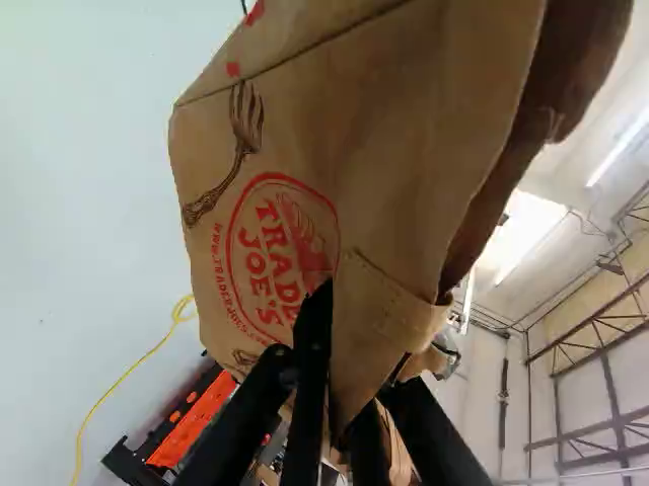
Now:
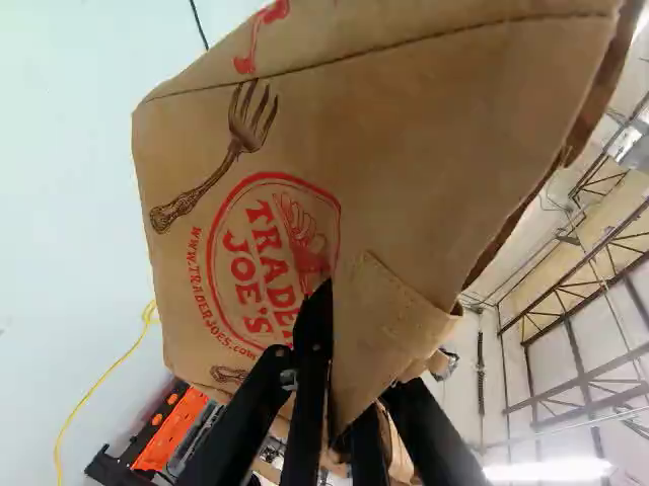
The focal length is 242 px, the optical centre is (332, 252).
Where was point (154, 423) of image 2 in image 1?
[172, 420]
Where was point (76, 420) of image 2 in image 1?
[100, 411]
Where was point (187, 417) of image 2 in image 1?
[202, 417]
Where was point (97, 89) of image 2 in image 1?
[153, 95]
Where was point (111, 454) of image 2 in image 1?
[128, 446]
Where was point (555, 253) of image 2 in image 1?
[594, 281]
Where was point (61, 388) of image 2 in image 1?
[90, 379]
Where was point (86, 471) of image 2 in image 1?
[103, 461]
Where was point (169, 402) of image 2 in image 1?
[188, 400]
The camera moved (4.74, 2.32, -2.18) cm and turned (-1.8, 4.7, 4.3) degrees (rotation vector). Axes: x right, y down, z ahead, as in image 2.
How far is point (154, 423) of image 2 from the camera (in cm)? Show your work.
Same point in image 1: (172, 420)
Lens distortion: small
Without the rotation = (172, 420) rotated by (1.8, -4.7, -4.3) degrees = (160, 431)
Disparity in y = 431 - 423 = 8 px, too small to triangulate
Estimated depth ≈ 123.6 cm
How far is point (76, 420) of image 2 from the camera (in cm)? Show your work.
Same point in image 1: (100, 411)
Lens distortion: too large to triangulate
Estimated depth ≈ 92.6 cm
